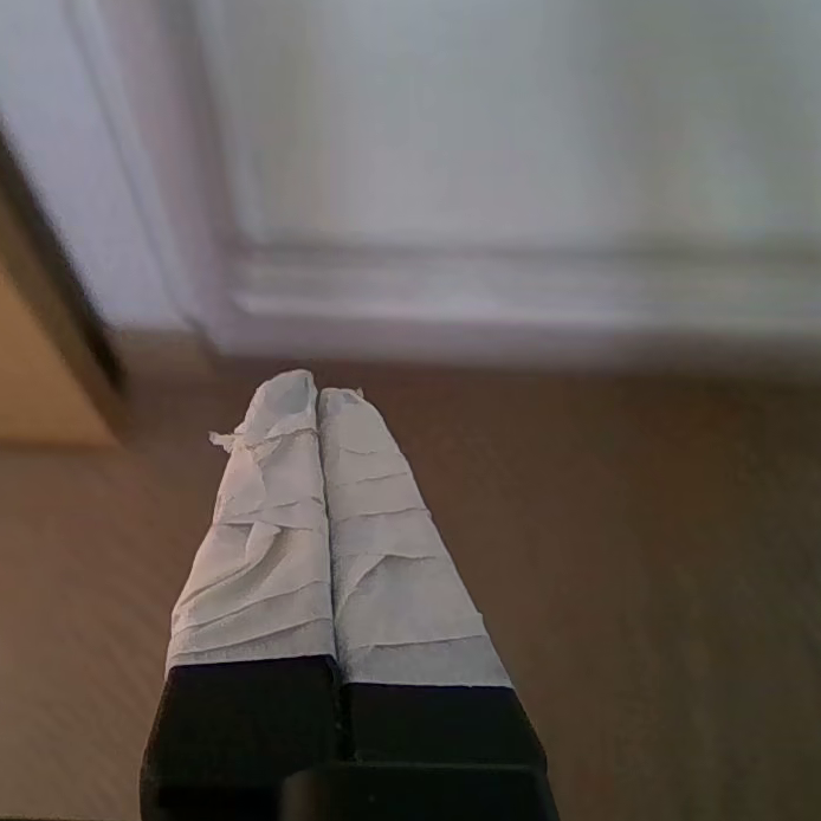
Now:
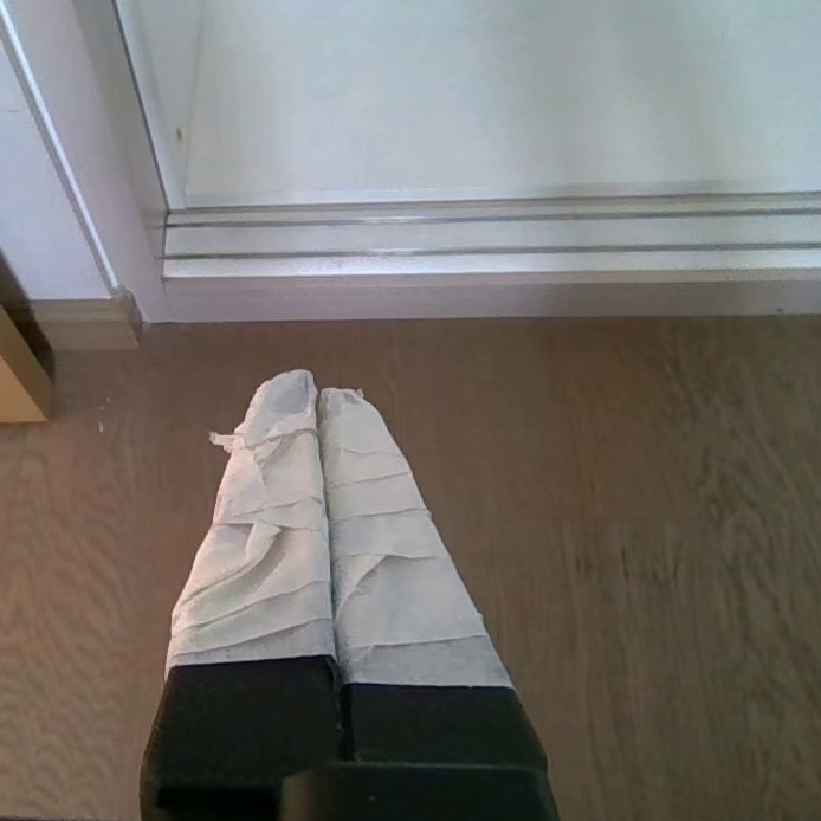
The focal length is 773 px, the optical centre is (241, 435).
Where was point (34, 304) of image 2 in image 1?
[110, 328]
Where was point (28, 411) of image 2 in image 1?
[100, 433]
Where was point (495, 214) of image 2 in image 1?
[578, 262]
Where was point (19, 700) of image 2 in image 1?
[75, 719]
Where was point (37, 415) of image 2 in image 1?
[108, 438]
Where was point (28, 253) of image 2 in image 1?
[111, 282]
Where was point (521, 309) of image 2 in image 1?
[599, 358]
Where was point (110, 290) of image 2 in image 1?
[183, 317]
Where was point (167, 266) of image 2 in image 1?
[244, 300]
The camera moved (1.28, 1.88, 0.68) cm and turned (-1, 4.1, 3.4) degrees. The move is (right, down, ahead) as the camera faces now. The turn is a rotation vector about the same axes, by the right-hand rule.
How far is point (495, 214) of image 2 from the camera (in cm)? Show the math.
In image 1: (578, 262)
Lens distortion: small
Corrected for the turn = (578, 262) rotated by (1, -4.1, -3.4) degrees = (504, 235)
Shift in y = 235 − 214 = 21 px
Pixels from centre = 235 − 435 = -200 px
Depth = (focal length × move down − pixels from centre × move ahead) ÷ shift = (773 × 1.88 − (-200) × 0.68) ÷ 21 = (1453.24 − (-136)) ÷ 21 = 1589.24 ÷ 21 = 75.7 cm
